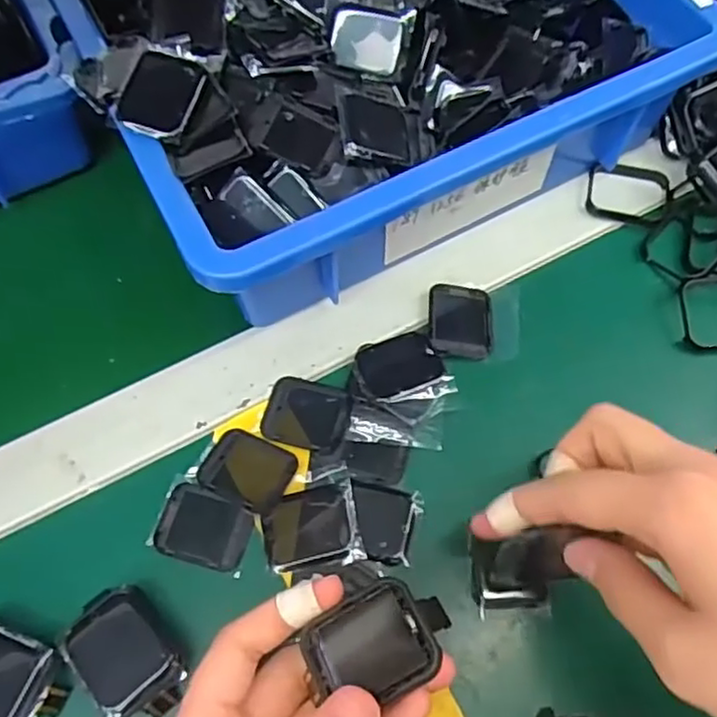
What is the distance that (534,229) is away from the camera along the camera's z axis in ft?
1.20

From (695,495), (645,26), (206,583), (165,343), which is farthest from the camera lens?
(165,343)

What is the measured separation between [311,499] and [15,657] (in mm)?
131

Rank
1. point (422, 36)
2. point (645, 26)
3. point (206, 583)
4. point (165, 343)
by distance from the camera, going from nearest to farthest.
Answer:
1. point (206, 583)
2. point (422, 36)
3. point (645, 26)
4. point (165, 343)

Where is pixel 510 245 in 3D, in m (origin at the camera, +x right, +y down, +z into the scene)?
(0.082, -0.061, 0.361)

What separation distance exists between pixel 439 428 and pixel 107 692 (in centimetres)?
17.4

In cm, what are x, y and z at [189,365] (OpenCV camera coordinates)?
(-8.4, 0.3, 33.3)

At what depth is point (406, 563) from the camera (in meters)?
0.29

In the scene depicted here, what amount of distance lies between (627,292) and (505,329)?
0.07 meters

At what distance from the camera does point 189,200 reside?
28.4cm

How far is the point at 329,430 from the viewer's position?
0.31 meters

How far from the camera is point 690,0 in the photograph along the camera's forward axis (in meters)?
0.33

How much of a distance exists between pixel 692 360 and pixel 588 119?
0.13 meters

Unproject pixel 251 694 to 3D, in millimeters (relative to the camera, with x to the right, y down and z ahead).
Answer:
(-38, 118, 236)

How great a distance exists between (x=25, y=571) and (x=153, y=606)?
6.5 centimetres

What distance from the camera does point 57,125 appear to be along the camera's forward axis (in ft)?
1.19

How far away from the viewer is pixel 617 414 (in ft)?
0.79

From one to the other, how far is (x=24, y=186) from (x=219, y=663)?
0.926 ft

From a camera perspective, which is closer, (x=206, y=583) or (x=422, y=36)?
(x=206, y=583)

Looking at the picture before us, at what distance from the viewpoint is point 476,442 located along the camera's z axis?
1.037 ft

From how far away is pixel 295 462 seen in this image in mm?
309

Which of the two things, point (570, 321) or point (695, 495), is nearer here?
point (695, 495)

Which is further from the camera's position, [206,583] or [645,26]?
[645,26]
